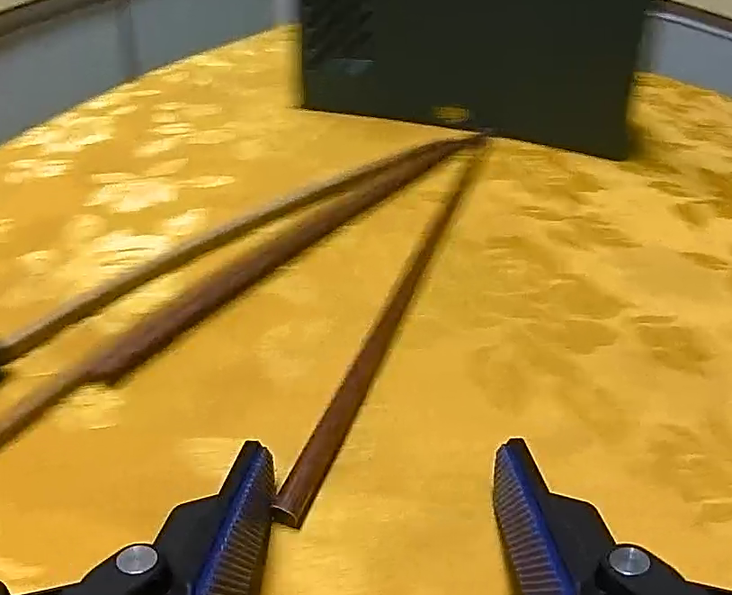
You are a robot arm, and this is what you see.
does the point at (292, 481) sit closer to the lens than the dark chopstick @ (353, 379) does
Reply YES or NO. YES.
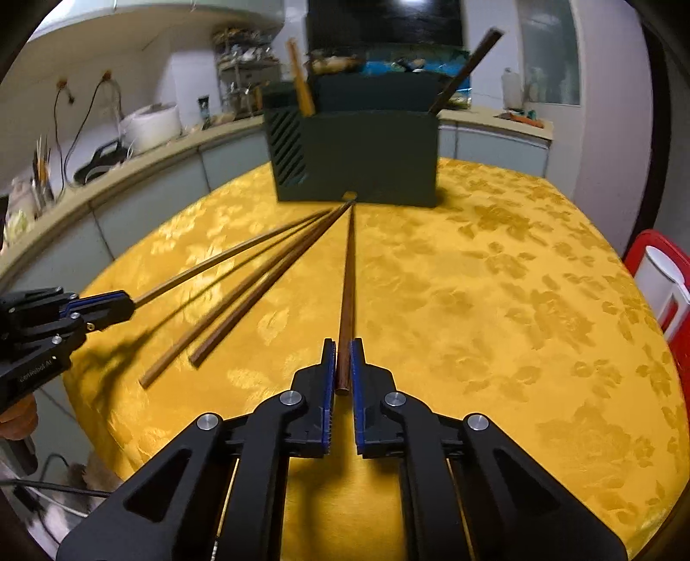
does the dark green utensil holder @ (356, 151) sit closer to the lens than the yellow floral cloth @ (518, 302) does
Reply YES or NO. NO.
